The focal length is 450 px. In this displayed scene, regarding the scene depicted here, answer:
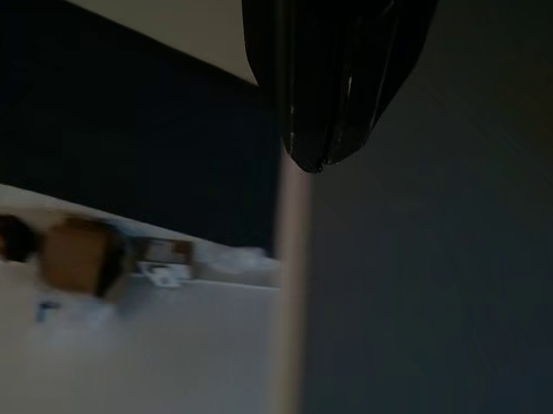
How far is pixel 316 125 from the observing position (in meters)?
0.086

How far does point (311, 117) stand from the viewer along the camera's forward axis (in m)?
0.084

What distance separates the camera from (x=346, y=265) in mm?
268

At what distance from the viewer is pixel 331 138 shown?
8.9 cm

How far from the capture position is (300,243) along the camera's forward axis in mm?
271
